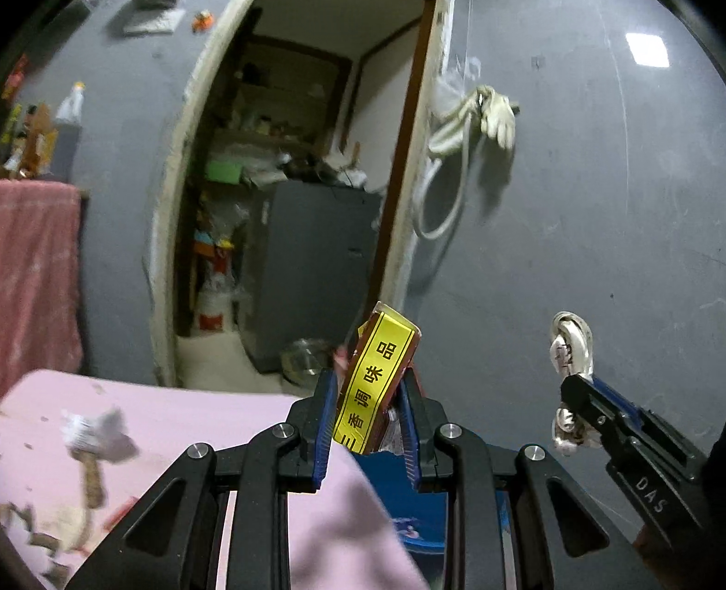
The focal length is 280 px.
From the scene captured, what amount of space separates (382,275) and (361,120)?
1.218 metres

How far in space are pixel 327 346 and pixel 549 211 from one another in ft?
2.945

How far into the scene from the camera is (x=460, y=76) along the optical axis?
75.7 centimetres

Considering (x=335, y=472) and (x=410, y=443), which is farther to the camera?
(x=335, y=472)

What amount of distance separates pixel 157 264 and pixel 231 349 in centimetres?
89.2

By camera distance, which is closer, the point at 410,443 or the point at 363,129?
the point at 410,443

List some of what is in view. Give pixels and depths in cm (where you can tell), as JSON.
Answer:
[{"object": "pink-covered table", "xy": [154, 422], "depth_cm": 22.0}, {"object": "torn seasoning packet", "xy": [378, 384], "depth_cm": 11.1}, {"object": "white crumpled wad", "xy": [92, 428]}]

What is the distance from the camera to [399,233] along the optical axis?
0.909 metres

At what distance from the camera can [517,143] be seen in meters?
0.654

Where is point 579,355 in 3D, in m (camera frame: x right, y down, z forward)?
(0.134, 0.036, 0.135)

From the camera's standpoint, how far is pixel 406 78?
3.848 ft

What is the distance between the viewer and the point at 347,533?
6.45 inches

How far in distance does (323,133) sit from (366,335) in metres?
2.134

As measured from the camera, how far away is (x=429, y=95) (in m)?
0.774

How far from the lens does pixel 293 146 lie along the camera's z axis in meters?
1.806

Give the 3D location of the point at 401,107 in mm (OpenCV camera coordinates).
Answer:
(195, -959, 1213)

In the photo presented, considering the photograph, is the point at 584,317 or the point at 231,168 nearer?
the point at 584,317

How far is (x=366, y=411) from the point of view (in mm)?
110
